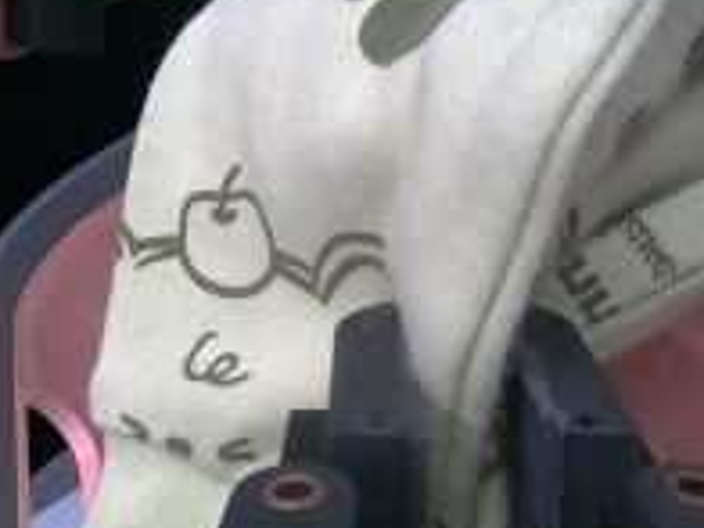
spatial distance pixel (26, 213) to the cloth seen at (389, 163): 5.7 in
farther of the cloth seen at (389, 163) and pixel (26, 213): Pixel (26, 213)
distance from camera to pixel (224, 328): 4.9 in
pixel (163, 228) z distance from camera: 5.2 in
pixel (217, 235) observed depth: 5.0 in
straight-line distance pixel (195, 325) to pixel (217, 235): 0.6 in
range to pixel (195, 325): 5.0 in
